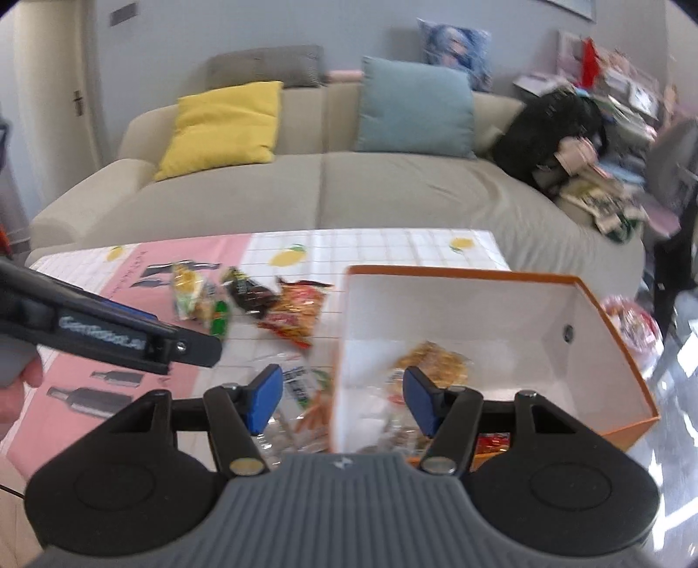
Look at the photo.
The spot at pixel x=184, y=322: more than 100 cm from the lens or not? no
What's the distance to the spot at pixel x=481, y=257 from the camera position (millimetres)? 581 mm
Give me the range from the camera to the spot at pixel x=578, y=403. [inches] 12.2 in
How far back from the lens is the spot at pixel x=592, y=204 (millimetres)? 741 mm
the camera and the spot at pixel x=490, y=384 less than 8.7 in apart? no
